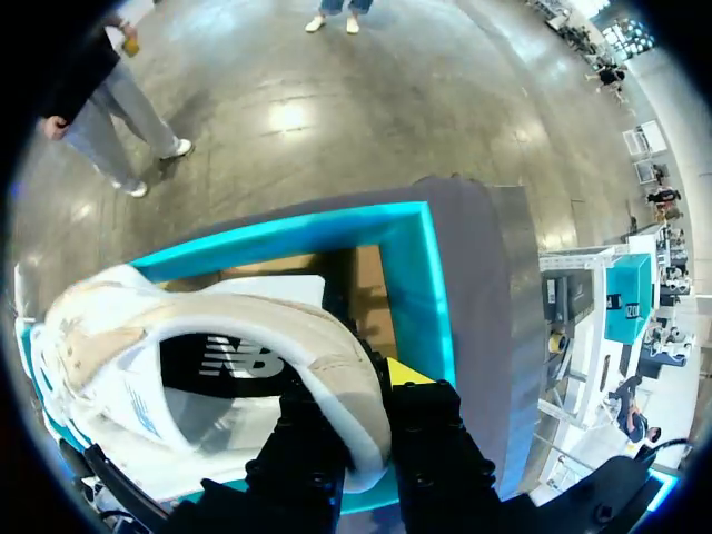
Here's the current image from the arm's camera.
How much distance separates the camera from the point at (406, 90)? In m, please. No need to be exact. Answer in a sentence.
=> The point at (406, 90) lies at roughly 1.14 meters from the camera.
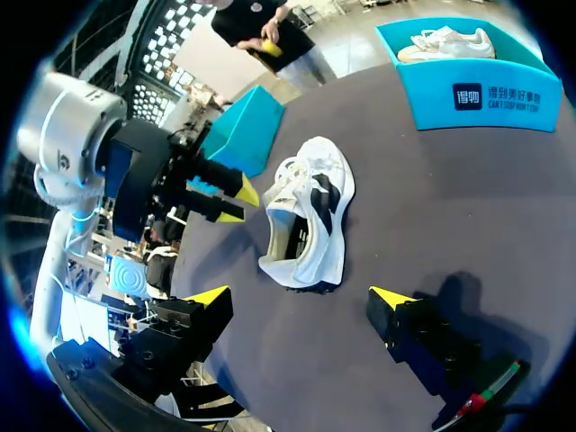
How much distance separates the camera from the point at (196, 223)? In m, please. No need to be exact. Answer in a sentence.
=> The point at (196, 223) lies at roughly 0.74 meters from the camera.
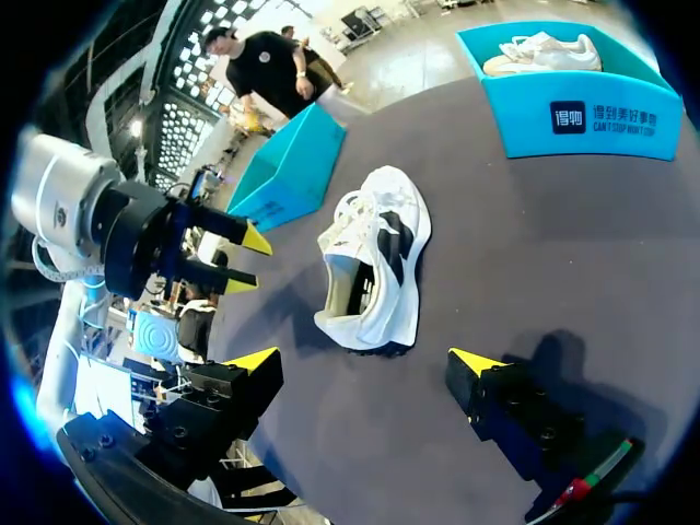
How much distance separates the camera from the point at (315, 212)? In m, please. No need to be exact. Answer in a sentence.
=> The point at (315, 212) lies at roughly 0.53 meters from the camera.
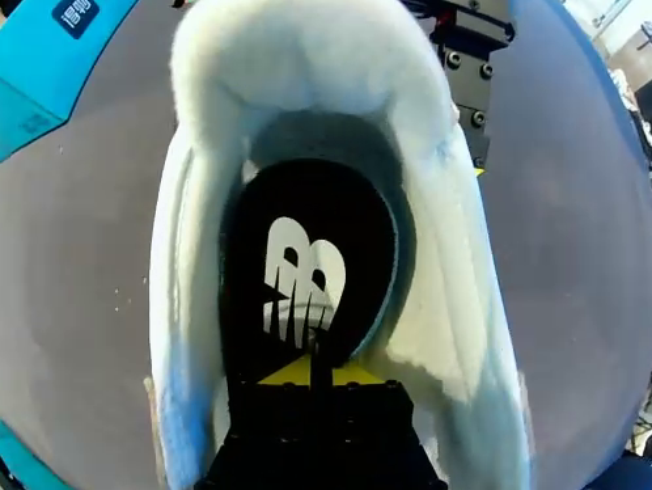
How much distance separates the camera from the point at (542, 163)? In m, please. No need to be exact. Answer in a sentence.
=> The point at (542, 163) lies at roughly 0.14 meters from the camera.
